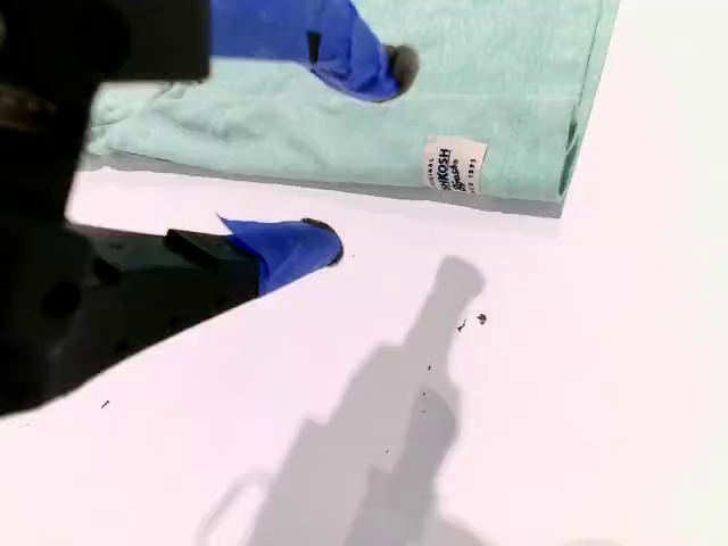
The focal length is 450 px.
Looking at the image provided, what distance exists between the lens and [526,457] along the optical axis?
11.8 cm

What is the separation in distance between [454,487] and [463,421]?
0.72 inches

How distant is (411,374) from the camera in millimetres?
140

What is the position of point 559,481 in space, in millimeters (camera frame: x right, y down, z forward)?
(48, 51, 112)

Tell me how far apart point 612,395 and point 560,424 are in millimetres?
15

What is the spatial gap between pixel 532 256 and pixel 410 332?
0.044m

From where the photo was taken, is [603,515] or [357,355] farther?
[357,355]

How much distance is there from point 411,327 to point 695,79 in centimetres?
10.3

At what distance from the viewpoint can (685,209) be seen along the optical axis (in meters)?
0.111

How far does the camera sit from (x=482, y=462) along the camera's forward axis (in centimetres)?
12.3

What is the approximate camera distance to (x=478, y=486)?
0.122m

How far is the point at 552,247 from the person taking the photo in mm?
127

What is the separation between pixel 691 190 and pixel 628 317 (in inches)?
1.40

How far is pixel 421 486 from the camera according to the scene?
0.130 meters

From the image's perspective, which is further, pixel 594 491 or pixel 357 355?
pixel 357 355

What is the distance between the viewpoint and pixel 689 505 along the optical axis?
0.098 meters

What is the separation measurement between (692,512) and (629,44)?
0.121 metres

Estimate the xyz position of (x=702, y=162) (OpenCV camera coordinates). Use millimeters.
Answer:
(84, -29, 112)

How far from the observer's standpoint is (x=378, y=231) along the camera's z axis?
0.524 feet

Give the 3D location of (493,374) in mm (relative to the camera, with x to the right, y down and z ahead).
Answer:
(36, 27, 127)
